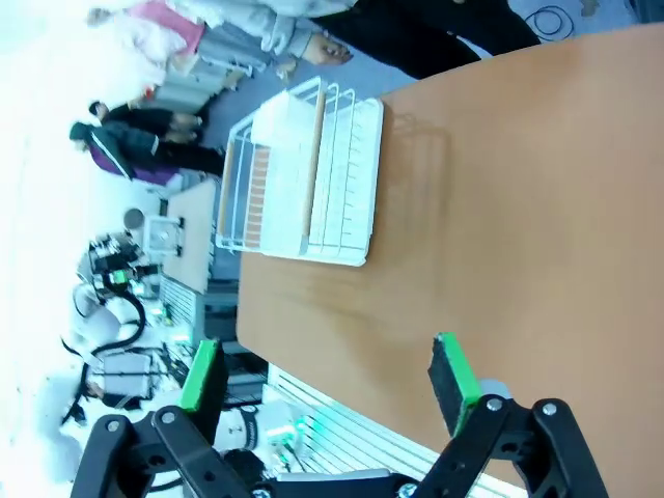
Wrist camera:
So how far away from us is pixel (388,182) in this picture (cm)? No need to be exact. Digits only.

65

So how far away from us is pixel (43,97) in this picture (cm)? No need to be exact. Digits only.

363

So how far away from us is pixel (52,448) in this picture (cm)? No need to be exact. Digits only.

62

So how far away from us is pixel (285,341) in this picture (cm)? No need to be exact. Digits only.

88

So how far away from us is pixel (120,199) in this picture (cm)? No need to be exact. Digits only.

455

So how far away from us is pixel (157,113) in this picture (cm)? No need to be exact. Digits only.

442

What's the depth to pixel (592,35) (cm)? No need to be exact. Digits only.

34

